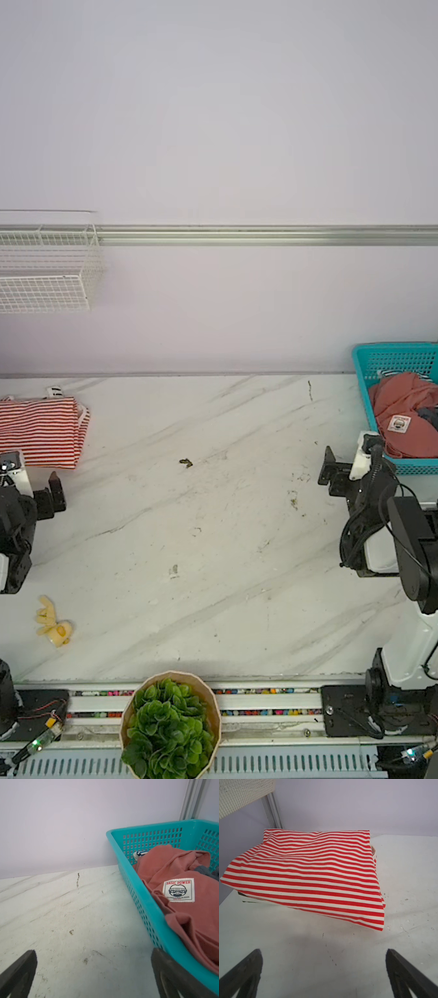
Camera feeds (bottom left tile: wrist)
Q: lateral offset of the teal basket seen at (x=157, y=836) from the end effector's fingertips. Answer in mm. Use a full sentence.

I need to move sideways to line up with the teal basket seen at (x=157, y=836), and the move is 184 millimeters right.

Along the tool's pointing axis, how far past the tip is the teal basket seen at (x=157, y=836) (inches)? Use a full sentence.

In the gripper's forward direction, the gap from the tips to the teal basket seen at (x=157, y=836) measures 11.9 inches.

